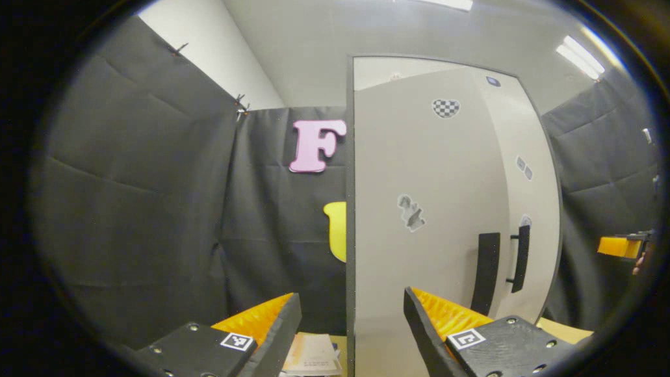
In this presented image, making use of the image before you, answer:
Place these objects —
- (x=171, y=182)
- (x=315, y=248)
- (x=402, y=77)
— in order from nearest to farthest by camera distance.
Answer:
(x=402, y=77) < (x=171, y=182) < (x=315, y=248)

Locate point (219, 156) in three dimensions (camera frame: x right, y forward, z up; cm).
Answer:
(-63.9, 100.5, 20.0)

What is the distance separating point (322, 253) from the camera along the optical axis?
935mm

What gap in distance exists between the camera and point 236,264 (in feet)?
2.98

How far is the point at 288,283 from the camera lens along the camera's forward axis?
35.21 inches

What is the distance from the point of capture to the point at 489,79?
367mm

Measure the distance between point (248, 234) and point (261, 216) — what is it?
127 millimetres

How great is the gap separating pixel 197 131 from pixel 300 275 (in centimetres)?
96.0

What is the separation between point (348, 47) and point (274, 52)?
28.53 inches

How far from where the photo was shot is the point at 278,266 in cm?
91.5

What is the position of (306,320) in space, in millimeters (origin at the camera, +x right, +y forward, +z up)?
(-156, 844, -752)

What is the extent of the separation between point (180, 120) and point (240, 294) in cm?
101.9

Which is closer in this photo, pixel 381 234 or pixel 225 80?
pixel 381 234

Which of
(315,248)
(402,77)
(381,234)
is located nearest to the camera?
(381,234)

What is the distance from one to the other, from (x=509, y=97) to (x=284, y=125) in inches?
42.74

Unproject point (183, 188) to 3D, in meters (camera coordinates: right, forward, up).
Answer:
(-0.691, 0.761, 0.003)

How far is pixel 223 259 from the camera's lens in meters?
0.91

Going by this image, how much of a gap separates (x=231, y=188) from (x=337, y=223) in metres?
0.61

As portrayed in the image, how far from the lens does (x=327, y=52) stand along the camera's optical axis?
5.240 ft

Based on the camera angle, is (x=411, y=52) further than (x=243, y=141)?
Yes

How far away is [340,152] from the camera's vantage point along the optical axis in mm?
1061

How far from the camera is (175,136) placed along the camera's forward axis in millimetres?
714

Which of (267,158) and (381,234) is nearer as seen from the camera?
(381,234)
